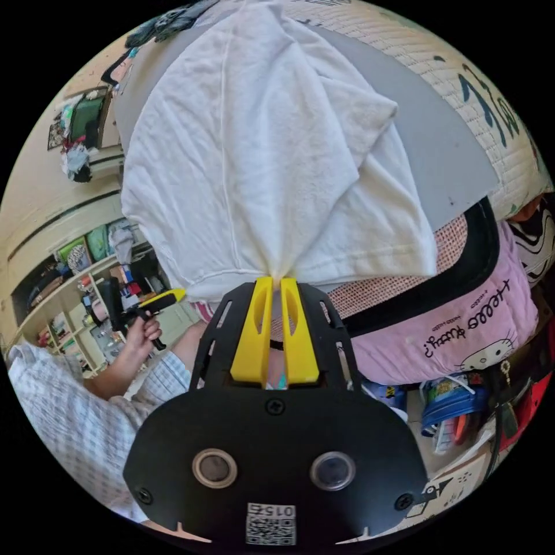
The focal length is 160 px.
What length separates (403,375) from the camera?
0.478m

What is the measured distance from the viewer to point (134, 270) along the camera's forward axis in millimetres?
1471

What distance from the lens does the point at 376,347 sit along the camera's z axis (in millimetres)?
543

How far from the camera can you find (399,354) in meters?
0.486

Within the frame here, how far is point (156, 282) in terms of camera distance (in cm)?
200.1

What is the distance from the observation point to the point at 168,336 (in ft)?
4.963

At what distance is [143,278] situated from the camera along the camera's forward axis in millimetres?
1726
